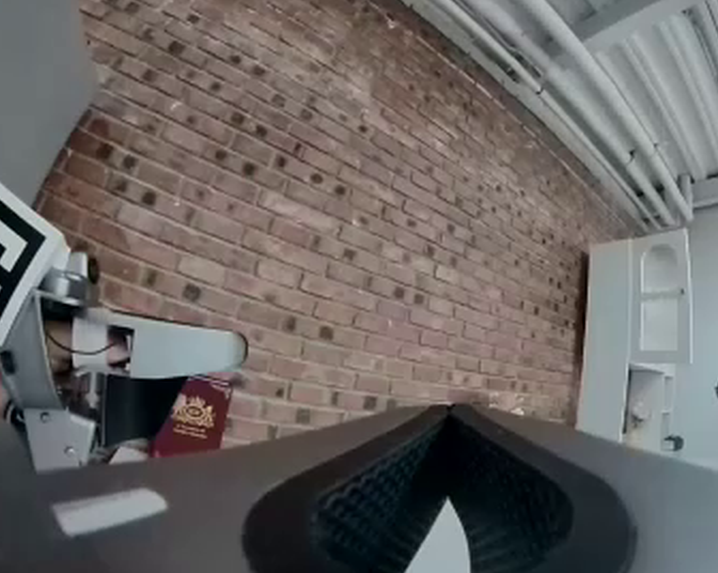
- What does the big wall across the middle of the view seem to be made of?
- Reddish-brown brick
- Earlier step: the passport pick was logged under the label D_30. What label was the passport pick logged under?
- D_30
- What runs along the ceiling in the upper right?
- White pipes
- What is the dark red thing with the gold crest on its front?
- It looks like a passport.
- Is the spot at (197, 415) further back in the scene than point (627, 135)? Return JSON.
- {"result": false}
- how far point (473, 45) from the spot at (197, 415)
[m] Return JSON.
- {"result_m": 1.79}
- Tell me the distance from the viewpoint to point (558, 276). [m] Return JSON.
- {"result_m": 1.42}
